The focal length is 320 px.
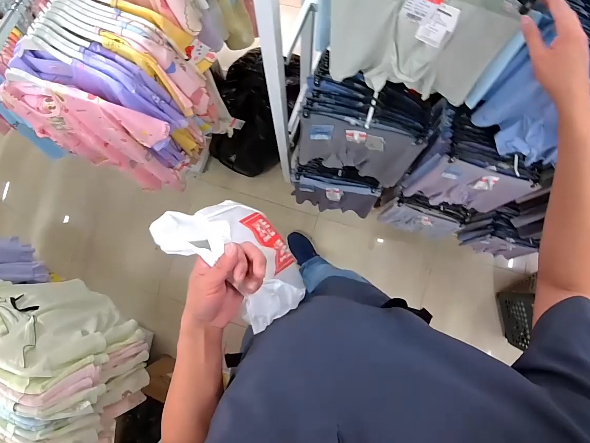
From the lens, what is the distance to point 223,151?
143.3 centimetres

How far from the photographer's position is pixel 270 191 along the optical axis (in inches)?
55.61

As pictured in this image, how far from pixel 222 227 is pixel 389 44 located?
1.268 ft

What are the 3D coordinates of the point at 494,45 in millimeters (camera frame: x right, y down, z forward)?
(310, -265, 372)

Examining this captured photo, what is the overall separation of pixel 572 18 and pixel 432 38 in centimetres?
23.9

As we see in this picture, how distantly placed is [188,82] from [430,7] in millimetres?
553

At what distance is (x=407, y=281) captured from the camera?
1390mm

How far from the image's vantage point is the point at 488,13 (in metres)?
0.316

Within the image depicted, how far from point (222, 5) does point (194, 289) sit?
85.6cm

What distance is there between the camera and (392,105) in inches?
24.32

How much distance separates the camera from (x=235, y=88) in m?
1.400

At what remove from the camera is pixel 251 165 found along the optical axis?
142.6cm

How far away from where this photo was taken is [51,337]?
563 millimetres

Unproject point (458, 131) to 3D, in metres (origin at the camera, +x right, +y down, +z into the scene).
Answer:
(0.375, -0.201, 0.650)

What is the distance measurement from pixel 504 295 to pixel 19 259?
7.061 ft

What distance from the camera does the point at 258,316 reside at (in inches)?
17.04

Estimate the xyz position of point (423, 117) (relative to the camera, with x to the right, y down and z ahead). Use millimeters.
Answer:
(279, -220, 629)

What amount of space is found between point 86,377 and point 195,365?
0.430m
